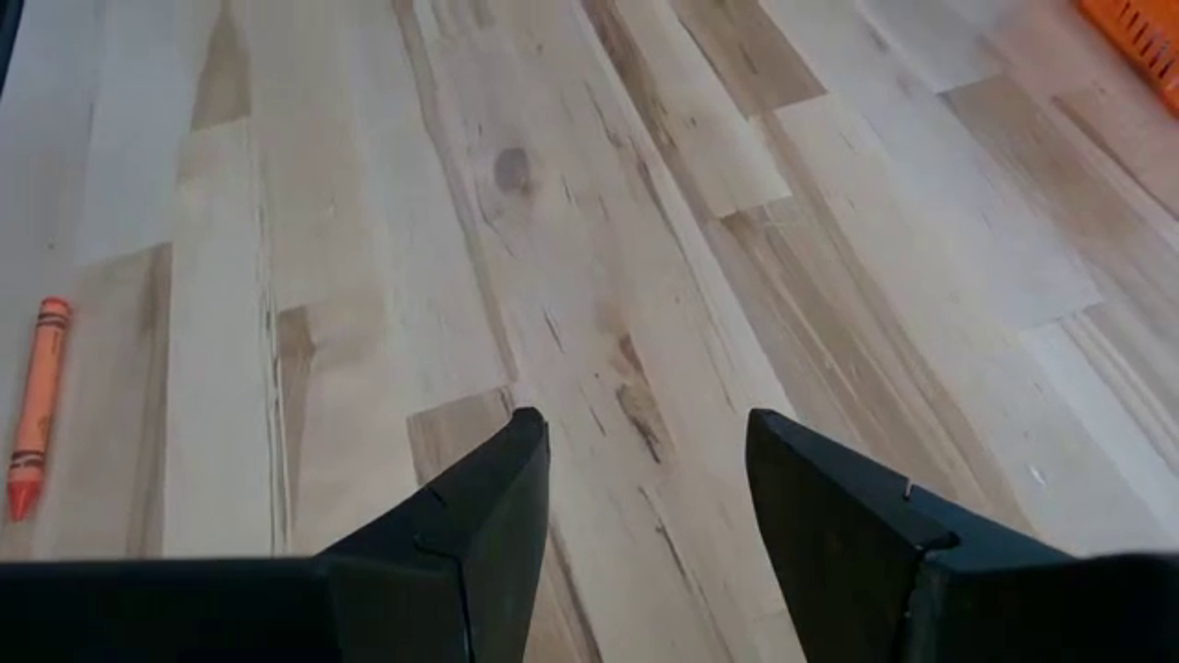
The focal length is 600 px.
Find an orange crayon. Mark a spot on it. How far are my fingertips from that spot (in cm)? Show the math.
Where the fingertips would meet: at (660, 432), depth ≈ 10.9 cm
Orange crayon: at (26, 468), depth ≈ 21.2 cm
Forward = object depth - fingertip depth = 21.2 - 10.9 = 10.3 cm
Right of the fingertips ≈ -21.7 cm
Down from the fingertips ≈ 3.1 cm
Distance = √(forward² + right² + down²) = √(10.3² + (-21.7)² + 3.1²) = 24.2 cm
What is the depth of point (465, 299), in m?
0.240
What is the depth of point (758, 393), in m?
0.213
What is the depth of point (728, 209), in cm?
25.3
